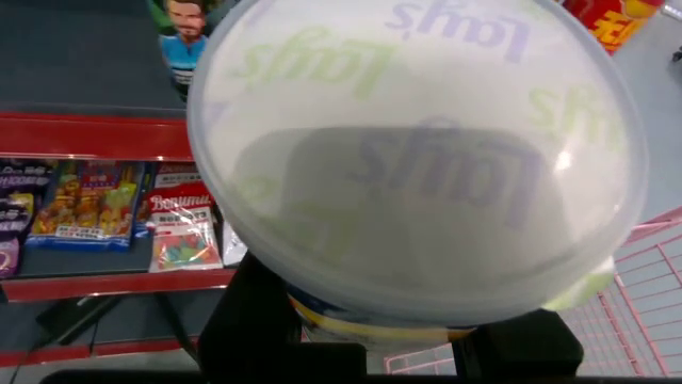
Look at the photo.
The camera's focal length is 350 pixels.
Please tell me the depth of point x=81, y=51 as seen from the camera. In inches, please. 13.8 in, roughly.
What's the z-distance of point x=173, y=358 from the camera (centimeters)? 94.7 cm or so.
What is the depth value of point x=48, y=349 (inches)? Estimated at 34.8 in.
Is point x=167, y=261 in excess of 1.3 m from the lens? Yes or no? no
